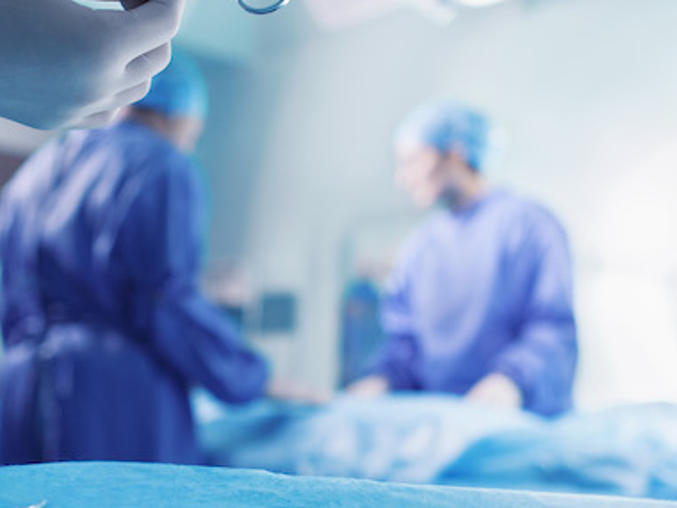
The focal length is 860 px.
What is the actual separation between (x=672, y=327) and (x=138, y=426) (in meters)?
2.14

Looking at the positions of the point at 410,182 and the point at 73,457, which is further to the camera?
the point at 410,182

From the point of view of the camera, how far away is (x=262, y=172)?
4.93 m

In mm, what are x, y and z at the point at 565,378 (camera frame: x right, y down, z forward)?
(614, 338, 2410)

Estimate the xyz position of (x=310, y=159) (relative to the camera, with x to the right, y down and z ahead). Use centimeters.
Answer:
(-15, -52, 469)

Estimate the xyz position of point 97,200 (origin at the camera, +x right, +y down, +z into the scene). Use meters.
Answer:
(-0.57, -0.12, 1.98)

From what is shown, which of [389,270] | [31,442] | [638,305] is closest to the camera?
[31,442]

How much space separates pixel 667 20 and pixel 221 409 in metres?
2.27

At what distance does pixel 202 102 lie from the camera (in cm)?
237

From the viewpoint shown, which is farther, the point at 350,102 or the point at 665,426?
the point at 350,102

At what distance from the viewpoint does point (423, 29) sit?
4.24 metres

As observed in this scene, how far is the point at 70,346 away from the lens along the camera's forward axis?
1.97 meters

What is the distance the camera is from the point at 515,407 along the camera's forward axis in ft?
7.35

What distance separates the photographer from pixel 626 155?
3464 mm

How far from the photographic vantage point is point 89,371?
6.42 feet

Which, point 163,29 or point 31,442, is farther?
point 31,442

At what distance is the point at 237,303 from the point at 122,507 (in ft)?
13.9

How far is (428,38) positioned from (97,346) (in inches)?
109

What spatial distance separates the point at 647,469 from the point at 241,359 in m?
1.01

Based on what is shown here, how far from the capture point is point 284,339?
4.57 metres

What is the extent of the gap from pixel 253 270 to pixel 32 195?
2.84m

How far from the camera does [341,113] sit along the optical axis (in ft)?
15.0

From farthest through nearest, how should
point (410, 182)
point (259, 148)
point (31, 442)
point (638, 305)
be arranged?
point (259, 148) > point (638, 305) > point (410, 182) > point (31, 442)
